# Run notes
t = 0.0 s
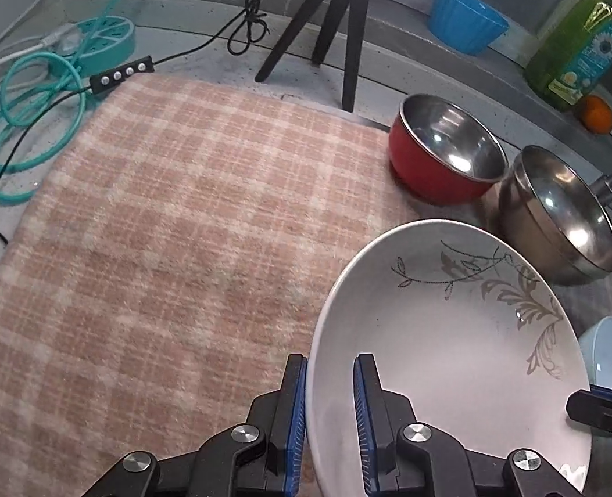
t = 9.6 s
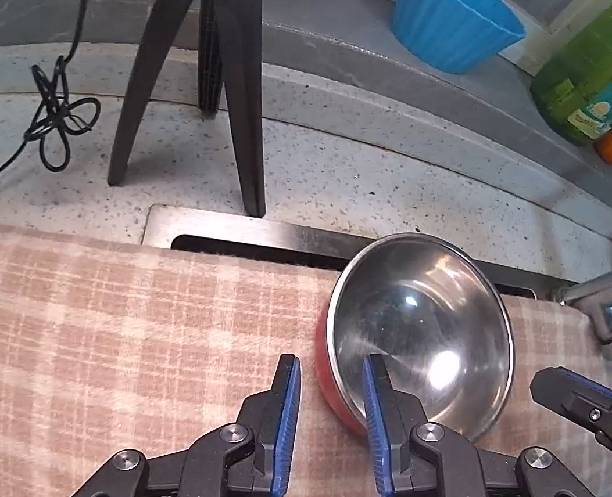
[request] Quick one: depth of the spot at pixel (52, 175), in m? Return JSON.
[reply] {"estimate_m": 0.212}
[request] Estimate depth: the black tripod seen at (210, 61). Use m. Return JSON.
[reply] {"estimate_m": 0.191}
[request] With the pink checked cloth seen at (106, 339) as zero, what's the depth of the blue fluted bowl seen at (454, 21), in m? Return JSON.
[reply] {"estimate_m": 0.037}
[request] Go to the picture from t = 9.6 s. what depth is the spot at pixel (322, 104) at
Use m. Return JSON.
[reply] {"estimate_m": 0.265}
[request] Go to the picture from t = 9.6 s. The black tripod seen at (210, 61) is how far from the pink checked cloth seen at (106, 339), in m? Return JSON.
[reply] {"estimate_m": 0.168}
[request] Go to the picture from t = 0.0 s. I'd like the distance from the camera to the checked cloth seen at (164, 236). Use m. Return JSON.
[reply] {"estimate_m": 0.223}
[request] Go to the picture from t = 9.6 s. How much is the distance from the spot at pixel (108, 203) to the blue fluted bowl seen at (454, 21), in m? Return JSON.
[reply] {"estimate_m": 0.270}
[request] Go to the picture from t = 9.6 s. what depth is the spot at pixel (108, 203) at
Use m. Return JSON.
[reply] {"estimate_m": 0.219}
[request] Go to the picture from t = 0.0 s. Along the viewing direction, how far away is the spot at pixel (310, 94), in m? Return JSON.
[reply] {"estimate_m": 0.386}
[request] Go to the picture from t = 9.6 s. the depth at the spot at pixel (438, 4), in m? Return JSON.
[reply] {"estimate_m": 0.195}
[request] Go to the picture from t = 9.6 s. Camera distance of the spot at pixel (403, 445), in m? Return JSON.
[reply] {"estimate_m": 0.070}
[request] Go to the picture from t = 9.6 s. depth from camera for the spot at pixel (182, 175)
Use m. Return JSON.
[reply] {"estimate_m": 0.243}
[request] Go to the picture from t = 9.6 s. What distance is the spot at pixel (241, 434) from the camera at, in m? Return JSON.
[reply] {"estimate_m": 0.078}
